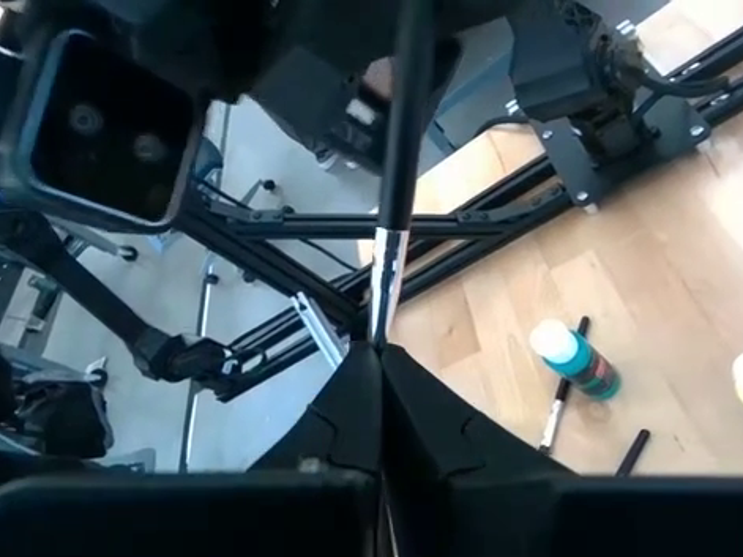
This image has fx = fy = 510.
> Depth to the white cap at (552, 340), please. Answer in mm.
377 millimetres
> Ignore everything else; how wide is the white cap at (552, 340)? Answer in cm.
3.2 centimetres
